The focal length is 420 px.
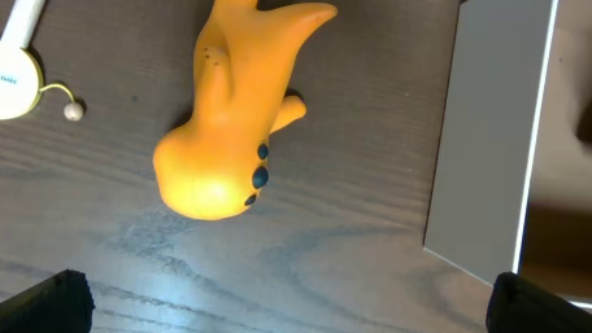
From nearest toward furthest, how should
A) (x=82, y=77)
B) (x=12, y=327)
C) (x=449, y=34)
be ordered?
(x=12, y=327), (x=82, y=77), (x=449, y=34)

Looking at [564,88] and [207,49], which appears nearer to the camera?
[207,49]

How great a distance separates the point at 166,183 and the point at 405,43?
0.198 metres

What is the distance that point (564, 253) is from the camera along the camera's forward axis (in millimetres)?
341

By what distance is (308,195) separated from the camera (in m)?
0.307

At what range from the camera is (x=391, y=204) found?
317mm

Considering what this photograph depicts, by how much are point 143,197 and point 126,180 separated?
1.6 cm

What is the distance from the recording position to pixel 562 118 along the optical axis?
0.334 metres

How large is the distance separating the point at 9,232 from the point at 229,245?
0.479 ft

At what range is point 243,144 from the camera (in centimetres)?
23.5

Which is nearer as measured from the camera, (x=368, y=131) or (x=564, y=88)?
(x=368, y=131)

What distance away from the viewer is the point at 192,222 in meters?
0.295

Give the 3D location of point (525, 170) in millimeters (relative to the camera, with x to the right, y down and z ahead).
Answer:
(116, 2, 217)

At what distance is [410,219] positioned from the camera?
1.052 feet

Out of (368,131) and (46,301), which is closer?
(46,301)

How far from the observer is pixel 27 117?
0.892ft

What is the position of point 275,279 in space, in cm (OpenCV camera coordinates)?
(-1.5, 8.1, 30.7)

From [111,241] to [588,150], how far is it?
14.52 inches

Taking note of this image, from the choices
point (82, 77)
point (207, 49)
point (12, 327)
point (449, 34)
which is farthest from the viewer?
point (449, 34)

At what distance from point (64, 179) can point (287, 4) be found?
0.195 metres

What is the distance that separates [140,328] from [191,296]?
41mm

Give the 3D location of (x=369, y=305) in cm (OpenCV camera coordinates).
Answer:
(5.4, 10.3, 32.0)

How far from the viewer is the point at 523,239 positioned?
1.096 feet
